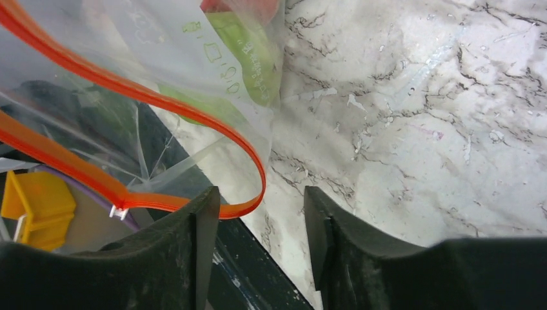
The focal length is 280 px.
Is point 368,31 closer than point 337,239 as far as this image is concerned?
No

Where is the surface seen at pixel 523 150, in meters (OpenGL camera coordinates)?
(0.155, 0.004, -0.172)

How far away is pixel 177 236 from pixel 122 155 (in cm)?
34.2

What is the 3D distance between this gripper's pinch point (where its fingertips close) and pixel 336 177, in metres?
0.112

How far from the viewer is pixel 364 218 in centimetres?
23.4

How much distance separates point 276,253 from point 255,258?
0.031m

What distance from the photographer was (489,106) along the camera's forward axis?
180 millimetres

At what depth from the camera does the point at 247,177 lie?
0.301 m

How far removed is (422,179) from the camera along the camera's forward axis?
0.677 ft

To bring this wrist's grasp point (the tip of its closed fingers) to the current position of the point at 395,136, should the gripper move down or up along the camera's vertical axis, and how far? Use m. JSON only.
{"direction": "up", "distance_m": 0.034}

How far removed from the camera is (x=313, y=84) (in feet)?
0.813

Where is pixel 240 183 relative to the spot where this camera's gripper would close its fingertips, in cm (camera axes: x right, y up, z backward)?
(-3.2, -1.0, -15.9)

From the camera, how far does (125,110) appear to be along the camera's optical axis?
374 mm

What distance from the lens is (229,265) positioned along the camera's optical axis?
0.329 meters

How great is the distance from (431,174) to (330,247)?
0.154m

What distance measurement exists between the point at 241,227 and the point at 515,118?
0.845ft

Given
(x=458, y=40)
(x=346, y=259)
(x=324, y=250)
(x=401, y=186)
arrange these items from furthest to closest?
(x=401, y=186)
(x=458, y=40)
(x=324, y=250)
(x=346, y=259)

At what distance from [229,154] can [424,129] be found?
19.5cm

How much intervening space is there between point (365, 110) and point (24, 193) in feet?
1.996

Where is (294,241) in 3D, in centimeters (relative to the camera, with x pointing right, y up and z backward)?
(1.9, -8.4, -27.6)

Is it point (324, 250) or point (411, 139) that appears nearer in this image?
point (324, 250)

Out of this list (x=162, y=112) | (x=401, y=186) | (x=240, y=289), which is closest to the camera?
(x=401, y=186)

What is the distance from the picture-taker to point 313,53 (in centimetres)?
24.5

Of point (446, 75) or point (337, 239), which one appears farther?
point (446, 75)

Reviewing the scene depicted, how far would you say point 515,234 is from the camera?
0.179 m

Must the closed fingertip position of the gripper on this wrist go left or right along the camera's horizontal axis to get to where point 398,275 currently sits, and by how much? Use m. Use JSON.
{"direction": "right", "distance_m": 0.028}

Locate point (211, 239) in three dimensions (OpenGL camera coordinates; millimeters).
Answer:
(-29, -37, -126)
